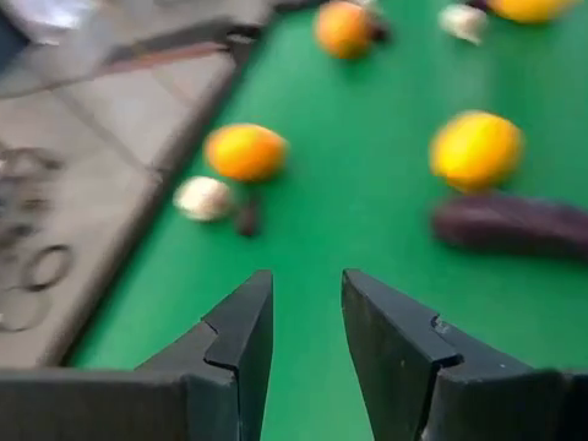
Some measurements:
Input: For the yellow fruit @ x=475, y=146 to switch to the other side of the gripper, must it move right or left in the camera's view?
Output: left
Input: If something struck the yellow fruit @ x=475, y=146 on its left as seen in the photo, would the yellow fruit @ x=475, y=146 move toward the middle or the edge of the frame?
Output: the edge
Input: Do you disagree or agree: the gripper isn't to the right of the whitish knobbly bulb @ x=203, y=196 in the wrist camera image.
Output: disagree
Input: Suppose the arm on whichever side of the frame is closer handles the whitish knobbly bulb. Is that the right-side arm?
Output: no
